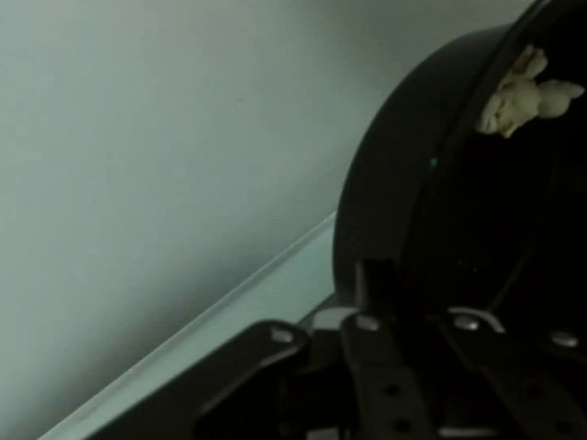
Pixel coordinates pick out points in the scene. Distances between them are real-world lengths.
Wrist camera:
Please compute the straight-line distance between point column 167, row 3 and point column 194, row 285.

Roughly 12.6 centimeters.

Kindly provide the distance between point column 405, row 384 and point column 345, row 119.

Roughly 21.5 centimeters.

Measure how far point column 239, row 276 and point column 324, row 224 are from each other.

Roughly 5.6 centimeters.

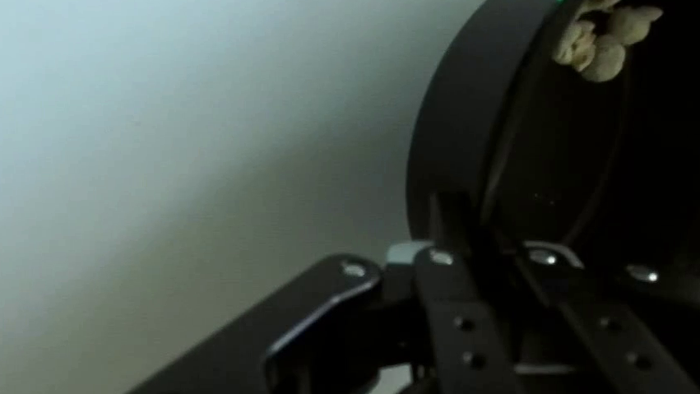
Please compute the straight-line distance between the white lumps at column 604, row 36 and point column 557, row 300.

Roughly 15.1 centimeters.

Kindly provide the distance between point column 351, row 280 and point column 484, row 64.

Roughly 7.8 centimeters.

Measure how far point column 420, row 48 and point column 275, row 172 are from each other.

Roughly 8.0 centimeters.

